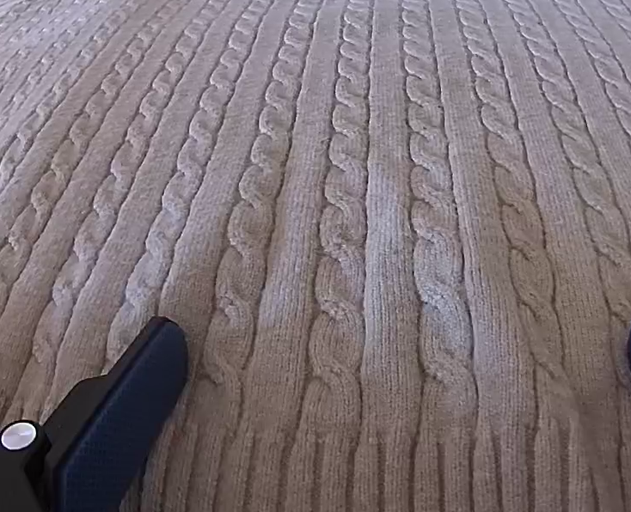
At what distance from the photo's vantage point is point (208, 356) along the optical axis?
0.385 ft

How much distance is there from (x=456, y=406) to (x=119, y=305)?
0.274 feet

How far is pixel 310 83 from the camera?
193mm

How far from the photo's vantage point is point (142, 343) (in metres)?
0.105

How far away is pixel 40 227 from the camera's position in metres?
0.152

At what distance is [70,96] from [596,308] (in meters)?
0.214

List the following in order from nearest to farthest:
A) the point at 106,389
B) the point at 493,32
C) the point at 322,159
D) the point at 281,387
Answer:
the point at 106,389 < the point at 281,387 < the point at 322,159 < the point at 493,32

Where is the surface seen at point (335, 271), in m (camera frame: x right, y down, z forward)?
(0.005, 0.004, 0.129)

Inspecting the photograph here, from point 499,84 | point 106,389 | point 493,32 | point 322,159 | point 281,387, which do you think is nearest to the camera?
point 106,389

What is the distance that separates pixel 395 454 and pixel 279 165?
9.5cm

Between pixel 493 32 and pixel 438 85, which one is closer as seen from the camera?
pixel 438 85

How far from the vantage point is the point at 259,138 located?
0.173m

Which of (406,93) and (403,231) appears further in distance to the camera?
(406,93)

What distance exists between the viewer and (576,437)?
0.090 metres

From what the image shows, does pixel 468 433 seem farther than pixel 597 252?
No

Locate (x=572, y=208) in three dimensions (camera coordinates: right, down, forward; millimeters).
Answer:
(70, -12, 132)

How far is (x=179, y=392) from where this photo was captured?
0.109 m

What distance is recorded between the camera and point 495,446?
0.093 metres

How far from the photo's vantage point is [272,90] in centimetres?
19.3

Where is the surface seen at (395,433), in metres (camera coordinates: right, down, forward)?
(0.014, 0.035, 0.099)

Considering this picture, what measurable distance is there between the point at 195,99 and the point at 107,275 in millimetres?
89

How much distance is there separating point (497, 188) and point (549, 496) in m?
0.087

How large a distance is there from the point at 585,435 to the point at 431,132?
107 millimetres
